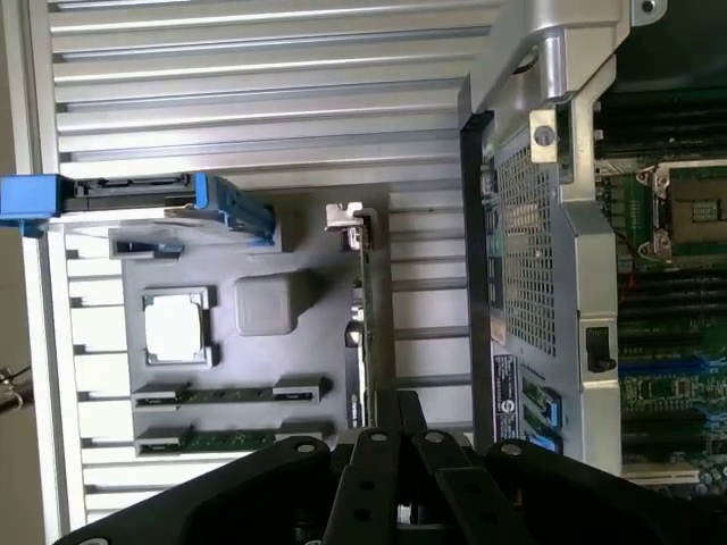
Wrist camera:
Does the gap between the lens and the surface at (295, 281) exceed 0.14 metres? Reply YES or NO.

YES

Does the gap between the lens and the grey holder at pixel (261, 308) exceed 0.1 metres? Reply YES or NO.

YES

Does the gap between the lens and the surface at (716, 325) exceed 0.2 metres? Reply YES or NO.

YES

